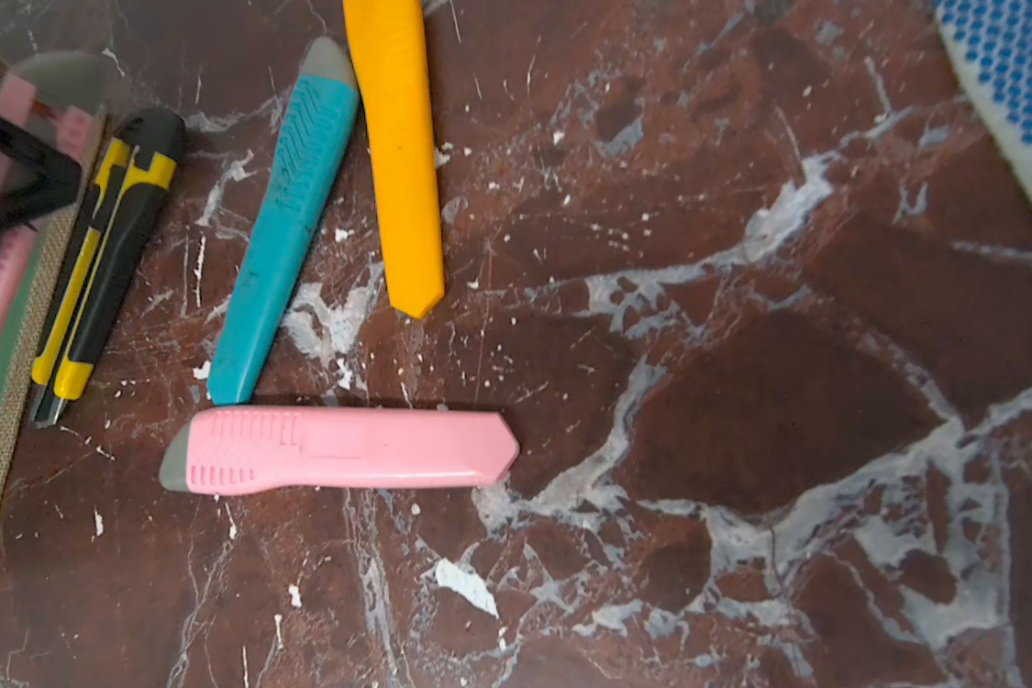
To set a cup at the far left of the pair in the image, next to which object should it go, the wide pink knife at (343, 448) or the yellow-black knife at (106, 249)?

the yellow-black knife

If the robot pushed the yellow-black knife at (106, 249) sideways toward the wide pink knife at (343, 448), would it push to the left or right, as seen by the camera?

right

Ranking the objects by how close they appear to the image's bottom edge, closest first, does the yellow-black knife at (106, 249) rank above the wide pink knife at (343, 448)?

no

